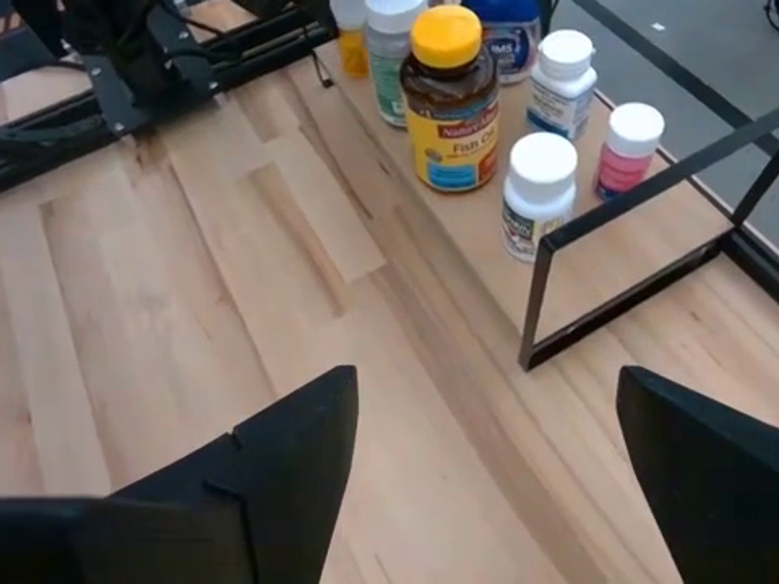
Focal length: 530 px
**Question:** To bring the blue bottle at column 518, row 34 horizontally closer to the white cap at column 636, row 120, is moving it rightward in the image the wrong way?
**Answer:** No.

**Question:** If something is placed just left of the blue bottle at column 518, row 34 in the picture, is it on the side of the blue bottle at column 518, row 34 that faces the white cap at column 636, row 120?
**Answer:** No.

